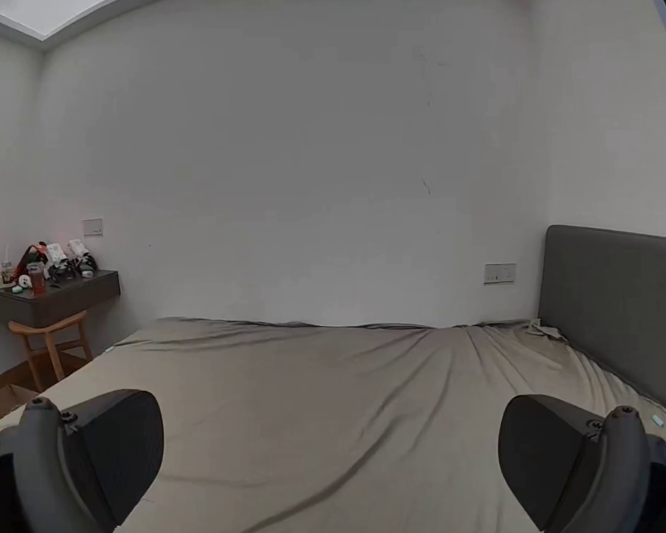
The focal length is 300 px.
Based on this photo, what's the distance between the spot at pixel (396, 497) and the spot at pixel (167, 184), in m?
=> 1.5 m
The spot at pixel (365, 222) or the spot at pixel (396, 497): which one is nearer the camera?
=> the spot at pixel (396, 497)
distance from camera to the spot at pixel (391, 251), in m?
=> 1.3 m
